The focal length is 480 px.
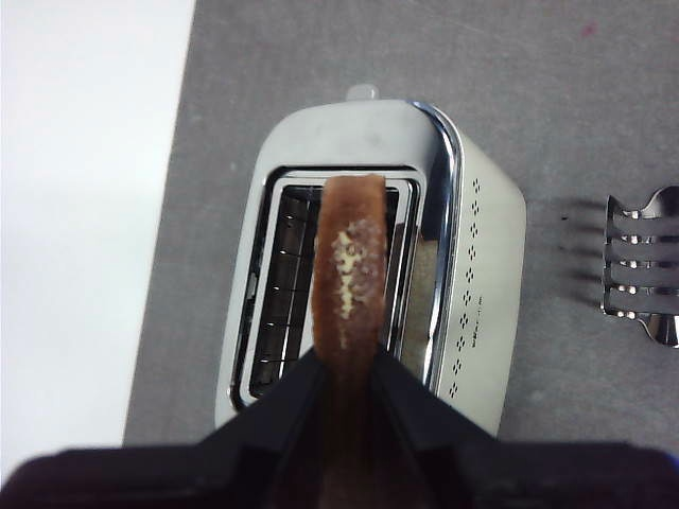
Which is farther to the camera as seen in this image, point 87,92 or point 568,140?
point 87,92

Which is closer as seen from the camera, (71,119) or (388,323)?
(388,323)

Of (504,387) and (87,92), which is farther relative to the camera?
(87,92)

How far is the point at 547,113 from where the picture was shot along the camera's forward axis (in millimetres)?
416

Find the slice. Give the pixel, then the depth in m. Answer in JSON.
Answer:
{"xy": [350, 270], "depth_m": 0.108}

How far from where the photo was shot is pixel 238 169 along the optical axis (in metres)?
0.61

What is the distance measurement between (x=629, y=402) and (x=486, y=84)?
11.63 inches

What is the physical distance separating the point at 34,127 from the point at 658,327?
2.059 feet

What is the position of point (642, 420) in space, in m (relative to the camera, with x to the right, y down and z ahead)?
(0.215, 0.121, 0.353)

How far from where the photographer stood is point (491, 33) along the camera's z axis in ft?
1.49

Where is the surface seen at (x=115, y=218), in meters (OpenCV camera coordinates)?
(-0.296, -0.046, 0.617)

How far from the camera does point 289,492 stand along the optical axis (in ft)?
0.28

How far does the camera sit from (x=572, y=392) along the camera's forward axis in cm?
38.1

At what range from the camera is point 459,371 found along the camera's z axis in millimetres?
291

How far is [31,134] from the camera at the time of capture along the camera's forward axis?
529 millimetres

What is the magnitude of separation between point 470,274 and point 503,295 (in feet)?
0.26

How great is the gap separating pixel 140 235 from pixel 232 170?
15.8 cm

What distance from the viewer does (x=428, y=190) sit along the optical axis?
268 millimetres
